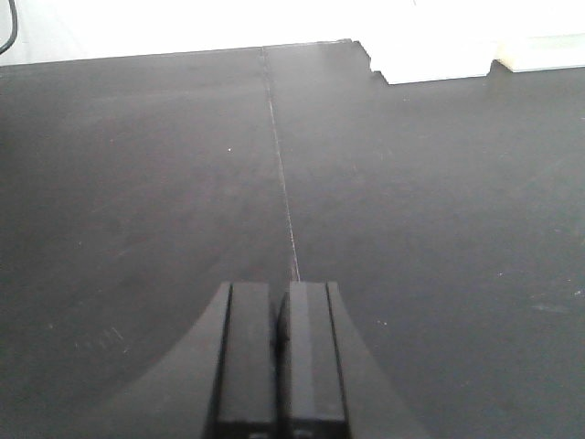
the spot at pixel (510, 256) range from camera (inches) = 12.5
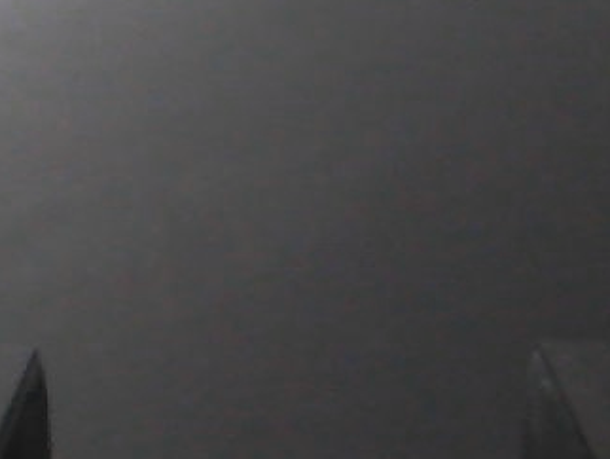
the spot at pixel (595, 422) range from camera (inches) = 3.9
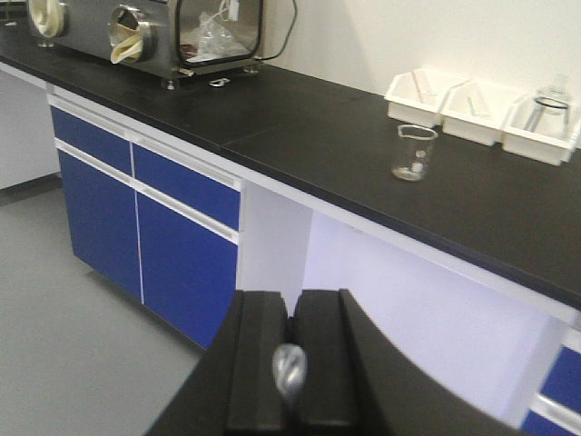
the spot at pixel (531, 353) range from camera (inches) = 40.8
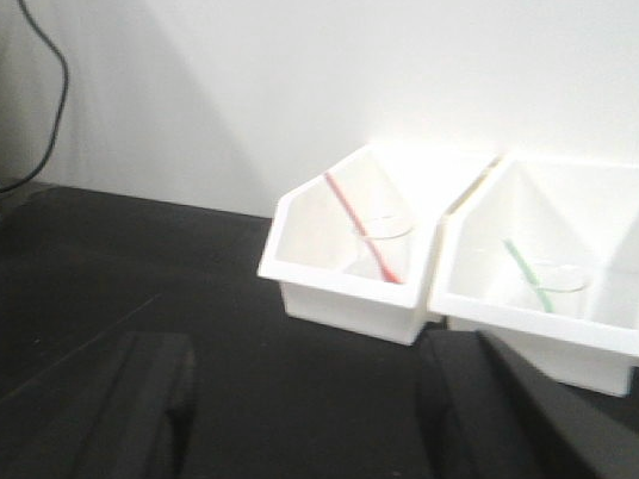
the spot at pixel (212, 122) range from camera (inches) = 31.2
